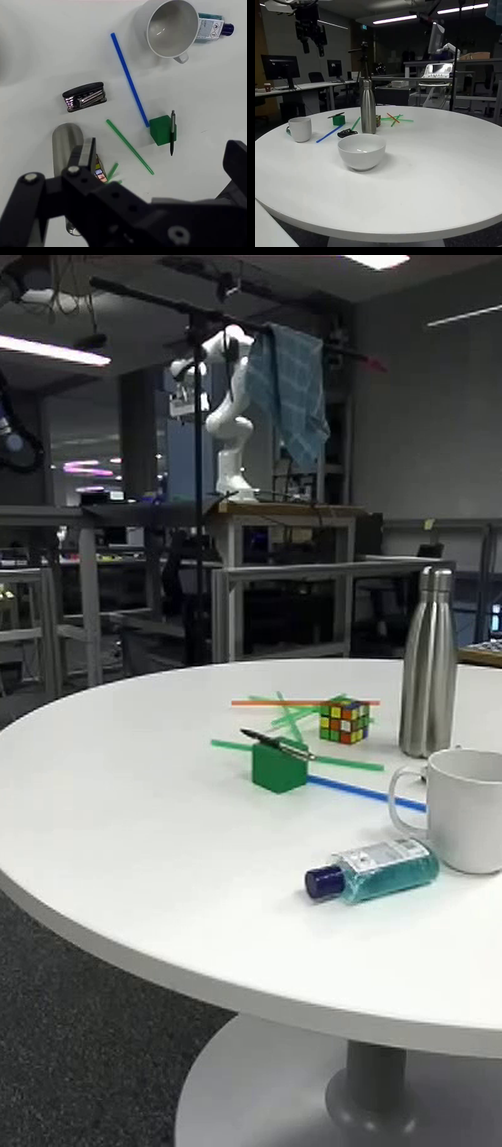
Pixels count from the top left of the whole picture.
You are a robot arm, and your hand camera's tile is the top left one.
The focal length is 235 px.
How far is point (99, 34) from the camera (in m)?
0.451
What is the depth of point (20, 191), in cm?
9.9
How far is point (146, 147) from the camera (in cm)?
63.7
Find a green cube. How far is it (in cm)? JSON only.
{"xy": [160, 129], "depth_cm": 56.3}
